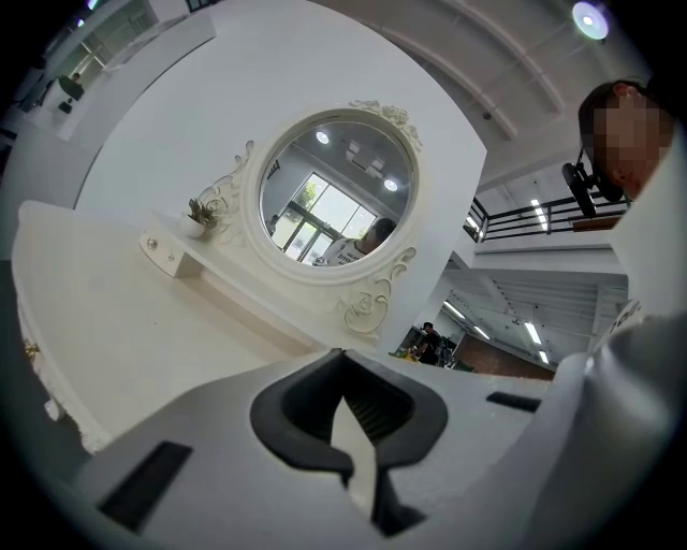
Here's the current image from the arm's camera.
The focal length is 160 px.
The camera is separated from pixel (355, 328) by 449 millimeters.
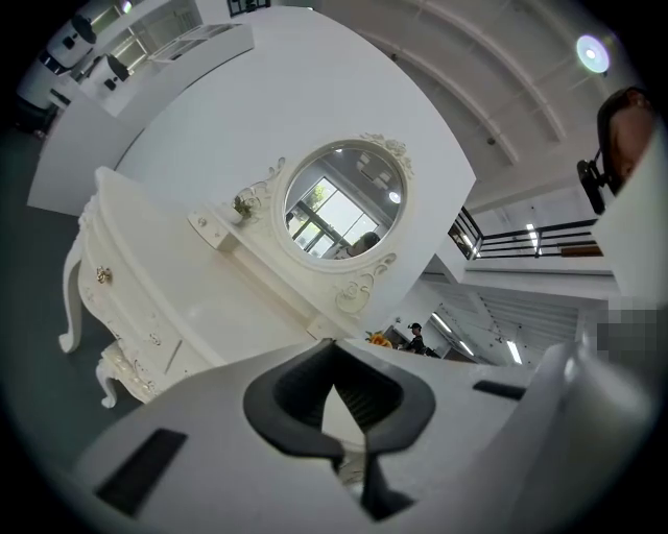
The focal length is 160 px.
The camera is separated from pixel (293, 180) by 581 millimeters.
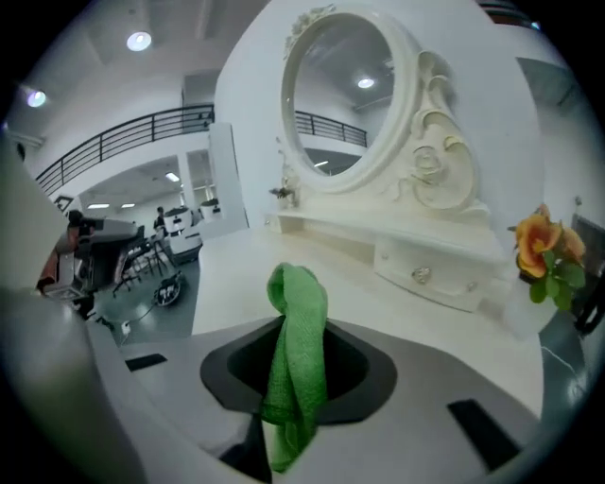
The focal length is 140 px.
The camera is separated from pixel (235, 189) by 1510 millimeters.
